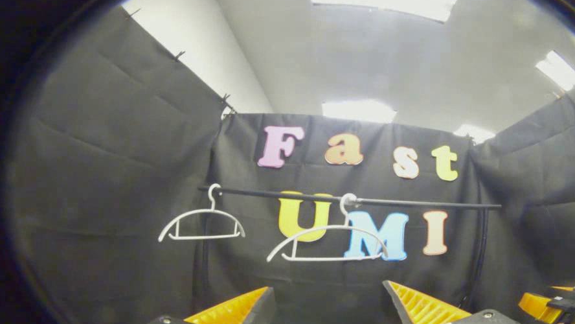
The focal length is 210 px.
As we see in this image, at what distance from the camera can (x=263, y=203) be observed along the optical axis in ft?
4.155

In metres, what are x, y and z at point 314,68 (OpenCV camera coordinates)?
(0.292, -1.416, 2.479)

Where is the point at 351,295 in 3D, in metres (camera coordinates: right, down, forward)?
(0.326, 0.841, 0.882)

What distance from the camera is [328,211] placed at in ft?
3.848

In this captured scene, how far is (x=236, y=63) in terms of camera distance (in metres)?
2.198

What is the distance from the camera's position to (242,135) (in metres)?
1.522

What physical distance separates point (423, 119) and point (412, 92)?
2.149 ft

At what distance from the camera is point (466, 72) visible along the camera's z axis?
1.613 m

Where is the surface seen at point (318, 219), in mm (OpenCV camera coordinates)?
(176, 384, 1168)

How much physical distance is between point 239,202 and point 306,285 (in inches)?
27.99

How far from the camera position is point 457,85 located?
185.6cm

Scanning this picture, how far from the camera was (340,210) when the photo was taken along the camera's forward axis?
1.167 metres

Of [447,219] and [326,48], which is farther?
[326,48]

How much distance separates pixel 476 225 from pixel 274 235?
50.68 inches

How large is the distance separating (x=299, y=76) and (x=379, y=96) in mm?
1161

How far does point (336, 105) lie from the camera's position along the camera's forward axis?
2.879 m

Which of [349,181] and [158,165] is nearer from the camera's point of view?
[158,165]

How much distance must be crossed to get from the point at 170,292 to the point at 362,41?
301.1 centimetres

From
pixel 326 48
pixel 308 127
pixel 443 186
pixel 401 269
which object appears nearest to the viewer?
pixel 401 269

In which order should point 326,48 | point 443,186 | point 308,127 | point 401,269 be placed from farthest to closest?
point 326,48 > point 308,127 > point 443,186 > point 401,269

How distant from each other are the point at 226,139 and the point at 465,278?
6.629 feet

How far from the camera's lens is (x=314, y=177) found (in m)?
1.294

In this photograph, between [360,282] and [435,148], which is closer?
[360,282]
